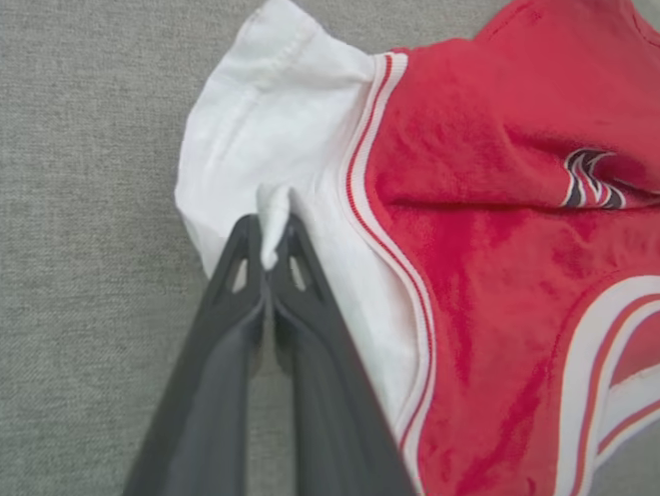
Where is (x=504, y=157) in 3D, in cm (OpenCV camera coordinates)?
(6.7, -3.6, 19.8)

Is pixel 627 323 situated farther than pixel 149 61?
Yes

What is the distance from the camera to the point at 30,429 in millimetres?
128

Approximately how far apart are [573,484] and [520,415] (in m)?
0.028

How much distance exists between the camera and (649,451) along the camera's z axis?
234mm

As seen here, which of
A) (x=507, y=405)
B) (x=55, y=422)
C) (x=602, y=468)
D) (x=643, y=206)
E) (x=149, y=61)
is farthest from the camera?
(x=643, y=206)

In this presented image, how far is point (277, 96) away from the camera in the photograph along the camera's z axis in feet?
0.516

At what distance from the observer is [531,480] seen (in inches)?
7.36

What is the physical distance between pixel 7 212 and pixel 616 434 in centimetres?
24.9

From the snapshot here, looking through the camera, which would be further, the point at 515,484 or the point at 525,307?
the point at 525,307

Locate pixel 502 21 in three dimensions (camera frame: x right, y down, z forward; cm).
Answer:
(9.4, -12.5, 27.2)

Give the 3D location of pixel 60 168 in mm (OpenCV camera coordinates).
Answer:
(-88, -26, 147)

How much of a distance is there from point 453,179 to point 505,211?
0.036 metres

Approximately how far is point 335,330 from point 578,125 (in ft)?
0.613

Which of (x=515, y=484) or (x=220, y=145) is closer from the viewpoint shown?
(x=220, y=145)

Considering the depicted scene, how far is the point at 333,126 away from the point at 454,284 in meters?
0.077

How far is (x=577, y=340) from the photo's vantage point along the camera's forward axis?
219mm

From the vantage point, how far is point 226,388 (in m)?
0.067

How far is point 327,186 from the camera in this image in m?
0.172

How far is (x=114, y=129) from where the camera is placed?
158 millimetres

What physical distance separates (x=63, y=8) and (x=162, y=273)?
109mm

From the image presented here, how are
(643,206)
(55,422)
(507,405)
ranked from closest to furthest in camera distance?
(55,422), (507,405), (643,206)

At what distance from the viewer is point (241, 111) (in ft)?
0.499
